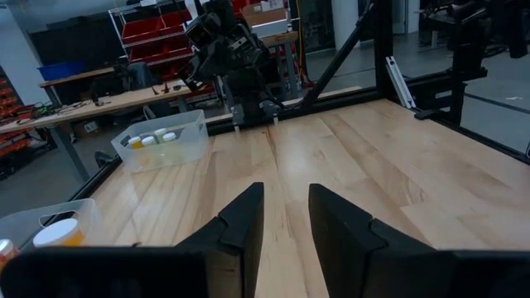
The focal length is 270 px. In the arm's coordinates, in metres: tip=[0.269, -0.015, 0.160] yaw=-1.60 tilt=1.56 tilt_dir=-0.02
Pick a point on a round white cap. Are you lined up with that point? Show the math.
Round white cap: pixel (61, 230)
Where the gripper would land, going straight down: below the picture
Error right in the picture ≈ -0.274 m
Error up in the picture ≈ 0.160 m
Picture right, in the arm's axes = (cos(yaw), sin(yaw)) = (cos(-1.60), sin(-1.60)) = (-0.029, -1.000)
Picture up, in the arm's axes = (-sin(yaw), cos(yaw)) = (1.000, -0.029)
Move = error right × picture right + error up × picture up = -0.274 × (-0.029, -1.000) + 0.160 × (1.000, -0.029) = (0.168, 0.269) m
Target = tip + move = (0.269, -0.015) + (0.168, 0.269) = (0.437, 0.254) m
Length of the move = √(0.168² + 0.269²) = 0.317 m
Lined up (within 0.02 m)? 0.317 ≥ 0.02, so no
